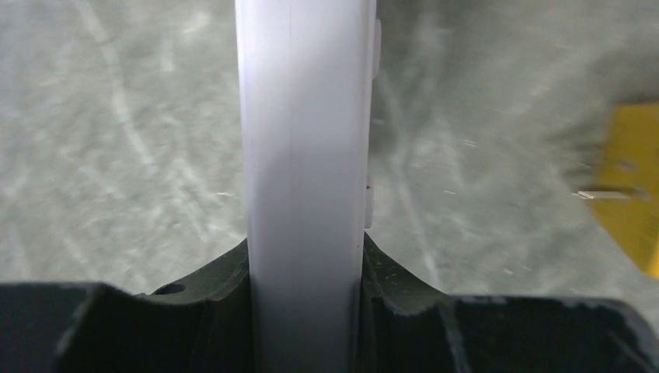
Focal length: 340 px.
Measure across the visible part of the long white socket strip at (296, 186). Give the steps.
Real size ≈ 2.9 cm
Edge pixels: (246, 186), (365, 186)
Size in pixels = 365 - 246 = 119 px
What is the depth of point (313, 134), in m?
0.077
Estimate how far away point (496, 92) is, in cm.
16.5
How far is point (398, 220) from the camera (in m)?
0.200
